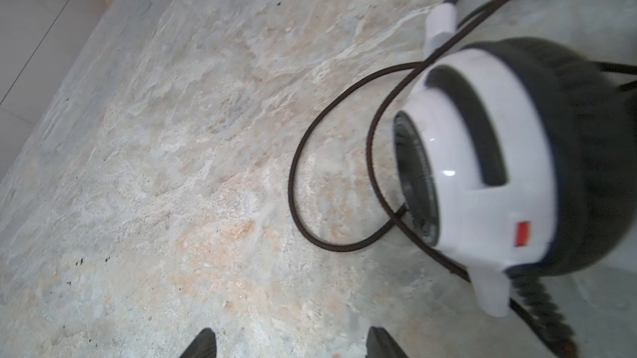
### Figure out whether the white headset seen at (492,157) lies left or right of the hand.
Right.

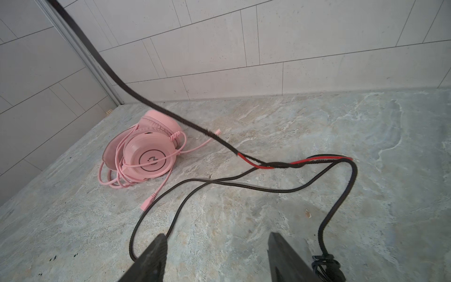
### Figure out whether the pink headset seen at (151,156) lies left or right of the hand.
Left.

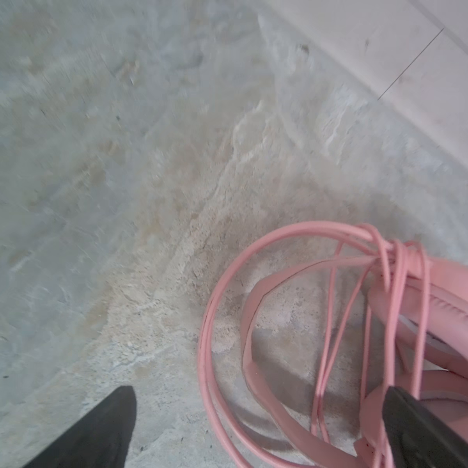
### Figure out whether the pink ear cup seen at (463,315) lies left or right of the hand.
Right.

